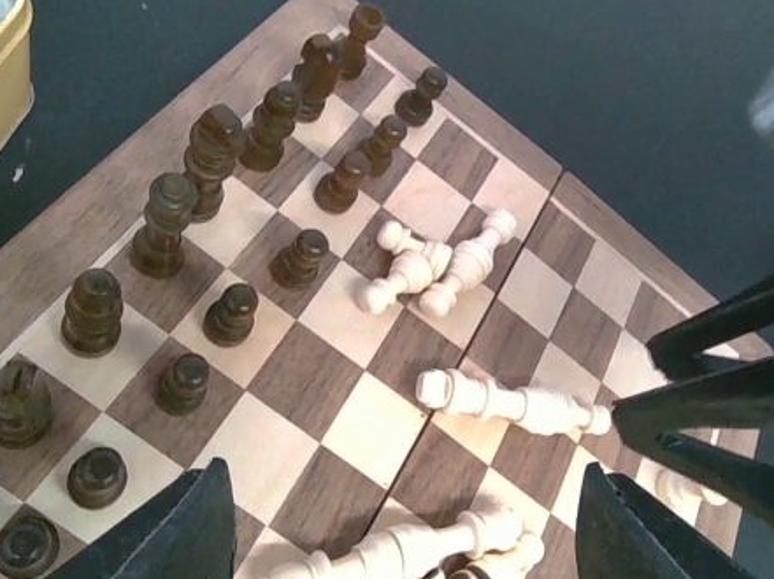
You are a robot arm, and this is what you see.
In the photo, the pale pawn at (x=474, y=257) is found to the right of the gripper.
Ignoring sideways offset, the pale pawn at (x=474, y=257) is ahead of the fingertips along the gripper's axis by 167 mm.
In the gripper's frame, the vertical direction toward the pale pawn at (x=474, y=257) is down.
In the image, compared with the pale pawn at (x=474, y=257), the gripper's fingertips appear lower.
